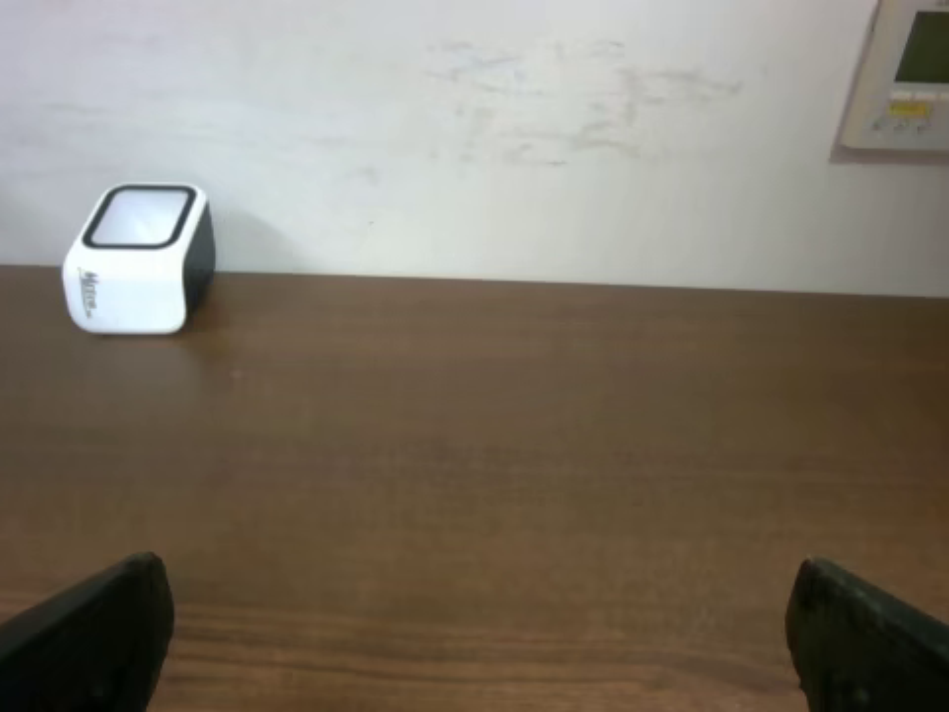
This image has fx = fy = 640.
depth reading for the white barcode scanner: 48.5cm
the white barcode scanner - width: 11.7cm
